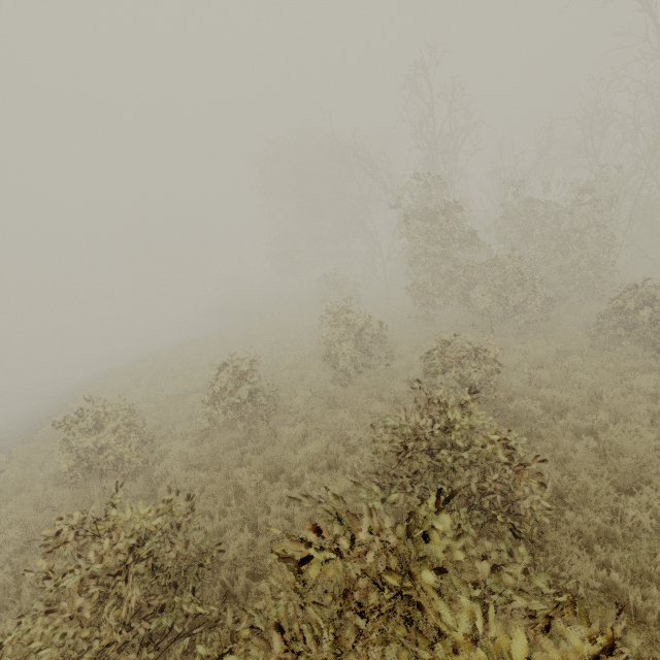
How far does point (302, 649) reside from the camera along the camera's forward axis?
1.85m

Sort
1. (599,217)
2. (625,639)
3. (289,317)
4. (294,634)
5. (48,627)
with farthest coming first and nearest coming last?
1. (289,317)
2. (599,217)
3. (48,627)
4. (294,634)
5. (625,639)

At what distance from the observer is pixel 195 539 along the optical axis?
4844mm

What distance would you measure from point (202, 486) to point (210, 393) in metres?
2.59

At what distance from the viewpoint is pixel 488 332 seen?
12492 millimetres

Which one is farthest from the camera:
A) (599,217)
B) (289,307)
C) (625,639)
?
(289,307)

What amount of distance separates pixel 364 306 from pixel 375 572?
60.6 ft

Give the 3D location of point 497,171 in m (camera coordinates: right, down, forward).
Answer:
(10.51, -9.93, 20.70)

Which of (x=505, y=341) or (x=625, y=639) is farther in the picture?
(x=505, y=341)

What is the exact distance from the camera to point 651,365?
8633mm

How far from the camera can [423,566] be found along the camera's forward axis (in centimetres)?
215

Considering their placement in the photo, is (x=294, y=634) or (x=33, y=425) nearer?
(x=294, y=634)

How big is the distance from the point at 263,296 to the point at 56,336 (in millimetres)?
23980

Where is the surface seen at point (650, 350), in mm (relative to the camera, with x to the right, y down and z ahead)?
(8869, 557, 9141)

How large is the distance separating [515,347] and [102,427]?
11916mm

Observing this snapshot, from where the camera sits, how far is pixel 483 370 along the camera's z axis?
7.48 meters

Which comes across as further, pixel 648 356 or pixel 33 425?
pixel 33 425

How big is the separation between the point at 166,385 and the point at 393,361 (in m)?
9.05

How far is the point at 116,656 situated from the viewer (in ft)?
11.0

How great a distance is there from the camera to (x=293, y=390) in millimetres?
10734

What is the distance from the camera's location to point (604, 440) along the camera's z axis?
645 centimetres

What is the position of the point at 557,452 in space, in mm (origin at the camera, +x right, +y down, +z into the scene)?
(4433, 2382, 6434)
